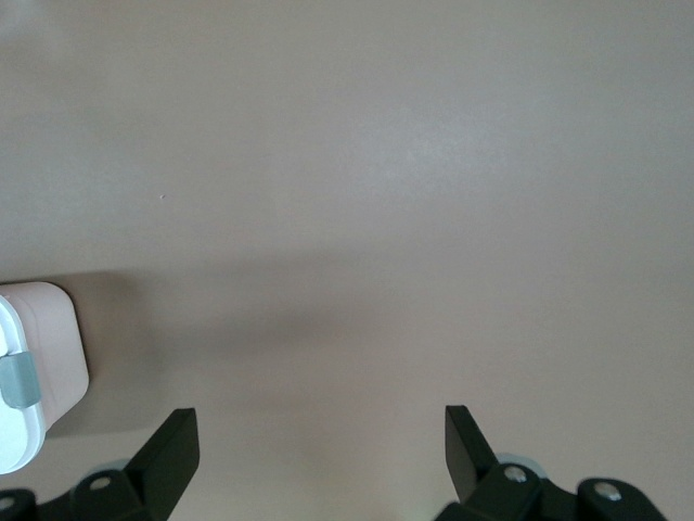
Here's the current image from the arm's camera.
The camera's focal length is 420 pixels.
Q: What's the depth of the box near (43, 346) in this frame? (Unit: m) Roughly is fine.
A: around 0.53 metres
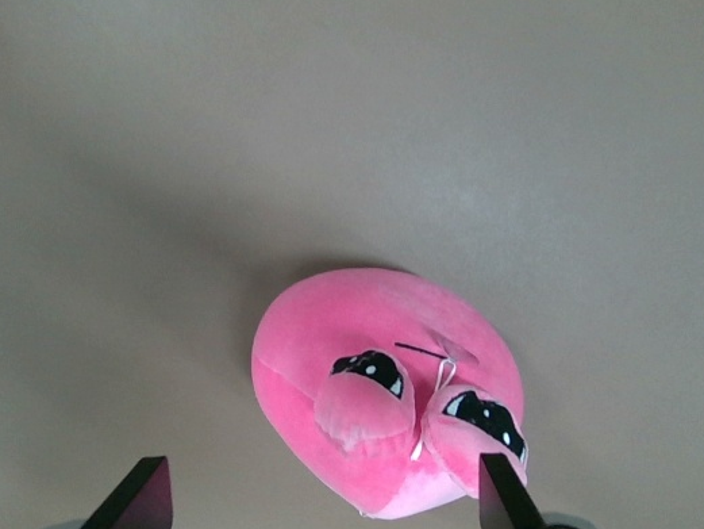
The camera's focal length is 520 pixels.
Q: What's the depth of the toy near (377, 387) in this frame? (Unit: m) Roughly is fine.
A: around 0.24 metres
